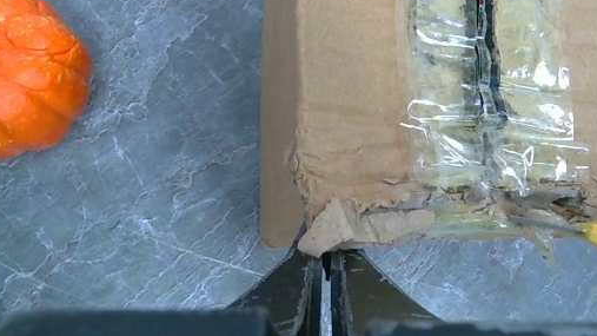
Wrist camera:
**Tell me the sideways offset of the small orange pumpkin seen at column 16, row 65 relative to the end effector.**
Left 12.4cm

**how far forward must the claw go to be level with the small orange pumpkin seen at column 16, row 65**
About 6.9cm

